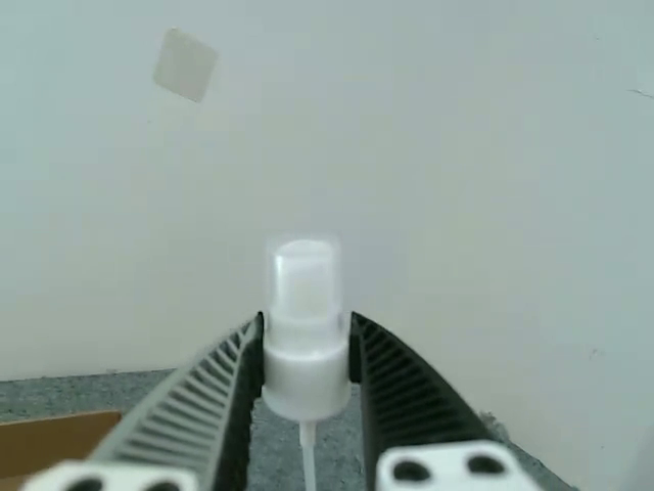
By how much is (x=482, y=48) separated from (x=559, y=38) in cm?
9.8

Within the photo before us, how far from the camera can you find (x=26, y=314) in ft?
1.639

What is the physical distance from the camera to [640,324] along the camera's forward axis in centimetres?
58.3

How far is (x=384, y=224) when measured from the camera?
0.655 meters

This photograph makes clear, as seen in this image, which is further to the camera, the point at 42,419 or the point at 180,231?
the point at 180,231

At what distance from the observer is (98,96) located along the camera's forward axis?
45.5 cm

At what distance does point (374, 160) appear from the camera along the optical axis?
60.9 cm

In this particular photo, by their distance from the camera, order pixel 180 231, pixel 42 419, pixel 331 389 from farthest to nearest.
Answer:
pixel 180 231 → pixel 42 419 → pixel 331 389

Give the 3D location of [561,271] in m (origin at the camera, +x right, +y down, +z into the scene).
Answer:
(0.325, 0.032, 0.638)

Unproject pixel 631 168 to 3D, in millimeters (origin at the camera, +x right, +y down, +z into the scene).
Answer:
(383, -101, 580)

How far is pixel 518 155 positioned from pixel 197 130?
1.445 ft

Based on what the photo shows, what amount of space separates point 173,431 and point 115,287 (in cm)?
50.7

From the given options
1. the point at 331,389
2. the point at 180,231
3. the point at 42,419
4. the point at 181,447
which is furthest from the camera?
the point at 180,231

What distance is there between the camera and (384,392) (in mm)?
95

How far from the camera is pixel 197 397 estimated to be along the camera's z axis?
0.302 ft

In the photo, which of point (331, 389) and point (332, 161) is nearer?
point (331, 389)

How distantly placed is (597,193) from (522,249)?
0.397 feet

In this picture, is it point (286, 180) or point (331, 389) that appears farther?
point (286, 180)

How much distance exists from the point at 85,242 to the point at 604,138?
0.642 meters

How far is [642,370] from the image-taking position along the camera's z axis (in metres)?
0.588

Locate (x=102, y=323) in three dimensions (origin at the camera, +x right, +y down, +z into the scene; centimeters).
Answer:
(-26.5, 8.9, 54.8)

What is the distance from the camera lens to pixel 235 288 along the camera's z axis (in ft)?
2.004

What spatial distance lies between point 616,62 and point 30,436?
0.747 m
